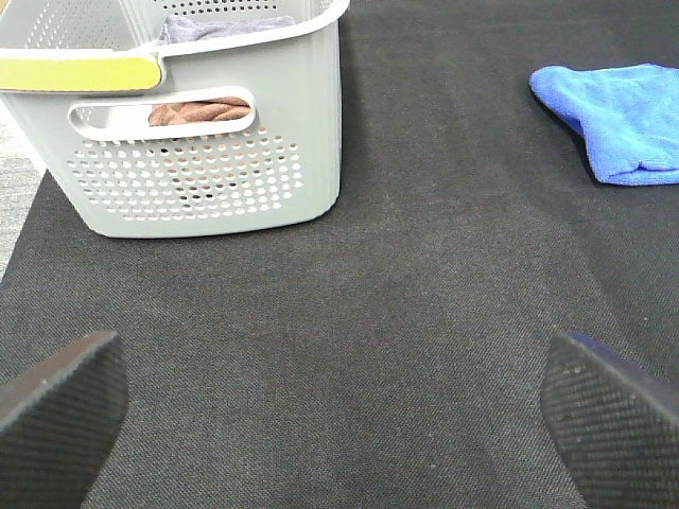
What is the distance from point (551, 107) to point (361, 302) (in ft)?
0.970

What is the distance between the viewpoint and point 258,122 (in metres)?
0.358

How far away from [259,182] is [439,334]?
0.585ft

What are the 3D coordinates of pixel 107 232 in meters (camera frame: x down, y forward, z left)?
(0.001, 0.452, 0.197)

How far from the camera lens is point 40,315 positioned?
0.418m

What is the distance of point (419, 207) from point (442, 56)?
0.809ft

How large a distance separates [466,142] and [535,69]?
15.1 centimetres

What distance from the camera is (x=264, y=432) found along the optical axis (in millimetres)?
348

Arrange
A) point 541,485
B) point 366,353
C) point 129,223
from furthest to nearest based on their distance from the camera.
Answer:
point 129,223 > point 366,353 > point 541,485

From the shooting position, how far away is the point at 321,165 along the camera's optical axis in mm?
410

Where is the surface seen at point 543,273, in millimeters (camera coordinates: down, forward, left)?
(33, 416, -163)

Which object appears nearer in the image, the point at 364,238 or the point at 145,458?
the point at 145,458

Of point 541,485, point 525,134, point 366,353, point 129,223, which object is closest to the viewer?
point 541,485

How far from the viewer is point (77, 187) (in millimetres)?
400

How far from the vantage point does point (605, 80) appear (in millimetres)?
534

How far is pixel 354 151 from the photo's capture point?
1.707ft

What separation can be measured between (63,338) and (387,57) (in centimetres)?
45.3

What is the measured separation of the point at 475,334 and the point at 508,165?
0.188 meters

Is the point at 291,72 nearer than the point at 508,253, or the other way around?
the point at 291,72

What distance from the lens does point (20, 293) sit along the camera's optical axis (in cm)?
43.3

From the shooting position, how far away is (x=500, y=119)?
1.773ft

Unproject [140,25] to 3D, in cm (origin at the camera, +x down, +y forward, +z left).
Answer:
(-23.0, 59.2, 22.1)

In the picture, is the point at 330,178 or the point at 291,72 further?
the point at 330,178
